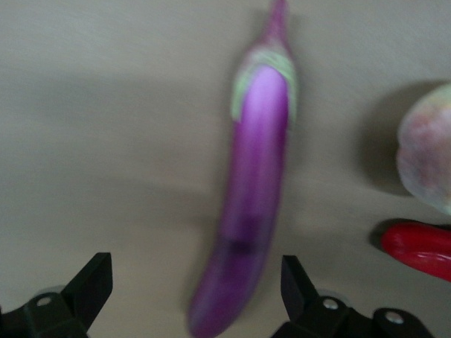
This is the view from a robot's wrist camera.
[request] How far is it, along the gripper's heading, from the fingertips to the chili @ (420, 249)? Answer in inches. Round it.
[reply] 1 in
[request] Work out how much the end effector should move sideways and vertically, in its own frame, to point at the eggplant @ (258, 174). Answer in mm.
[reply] 37 mm right; 53 mm up
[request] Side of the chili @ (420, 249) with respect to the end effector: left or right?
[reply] right
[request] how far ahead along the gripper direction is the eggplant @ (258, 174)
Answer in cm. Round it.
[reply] 2 cm
